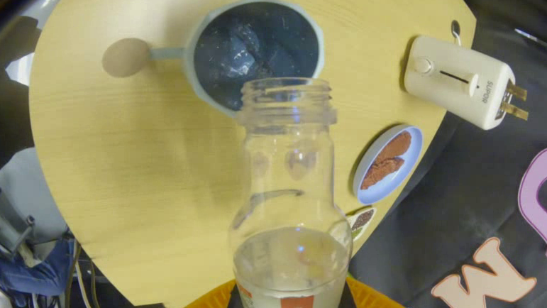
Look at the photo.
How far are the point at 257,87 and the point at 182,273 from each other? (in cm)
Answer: ~42.4 centimeters
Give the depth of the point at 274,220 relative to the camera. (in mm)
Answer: ~90 millimeters
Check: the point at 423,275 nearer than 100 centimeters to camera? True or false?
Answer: true
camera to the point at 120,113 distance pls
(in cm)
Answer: ~20.2 centimeters
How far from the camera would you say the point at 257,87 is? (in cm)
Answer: ~8.7 centimeters
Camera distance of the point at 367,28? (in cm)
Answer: ~27.0 centimeters
